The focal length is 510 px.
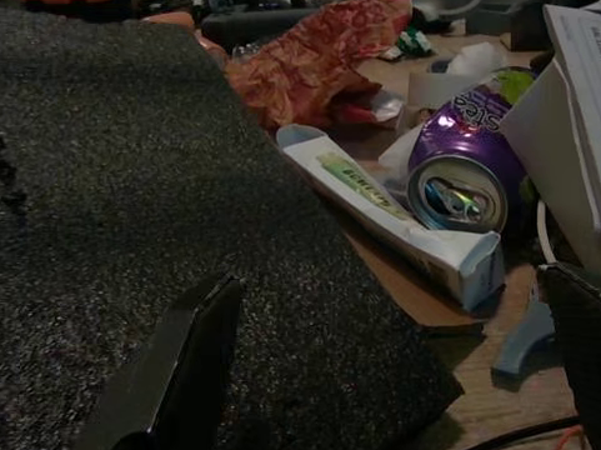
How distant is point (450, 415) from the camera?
17.8 centimetres

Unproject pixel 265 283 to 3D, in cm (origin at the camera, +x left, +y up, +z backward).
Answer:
(1.1, -2.0, -17.4)

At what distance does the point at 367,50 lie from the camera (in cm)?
33.2

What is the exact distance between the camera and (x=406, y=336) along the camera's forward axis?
0.573 feet

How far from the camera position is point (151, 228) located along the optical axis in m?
0.18

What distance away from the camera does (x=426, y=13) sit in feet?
1.74

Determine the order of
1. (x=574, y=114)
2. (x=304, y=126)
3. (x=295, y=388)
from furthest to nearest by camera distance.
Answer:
(x=304, y=126)
(x=574, y=114)
(x=295, y=388)

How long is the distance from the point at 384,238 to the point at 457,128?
67mm

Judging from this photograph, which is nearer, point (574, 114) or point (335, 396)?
point (335, 396)

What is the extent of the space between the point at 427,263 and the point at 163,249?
0.11m

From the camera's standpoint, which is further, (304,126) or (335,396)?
(304,126)

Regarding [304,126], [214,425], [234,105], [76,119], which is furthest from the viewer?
[304,126]

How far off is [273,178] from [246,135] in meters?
0.03

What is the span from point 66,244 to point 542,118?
0.610ft

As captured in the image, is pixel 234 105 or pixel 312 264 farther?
pixel 234 105

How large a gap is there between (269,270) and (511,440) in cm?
10.0

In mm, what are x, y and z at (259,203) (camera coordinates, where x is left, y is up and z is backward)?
(16, 8, -201)

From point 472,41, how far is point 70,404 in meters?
0.50

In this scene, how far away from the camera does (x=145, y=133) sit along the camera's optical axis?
0.21m

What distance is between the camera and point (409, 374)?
0.16 m

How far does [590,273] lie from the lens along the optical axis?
93 mm

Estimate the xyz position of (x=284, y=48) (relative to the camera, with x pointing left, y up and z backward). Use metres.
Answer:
(0.012, 0.129, -0.368)

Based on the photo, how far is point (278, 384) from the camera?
14.8cm
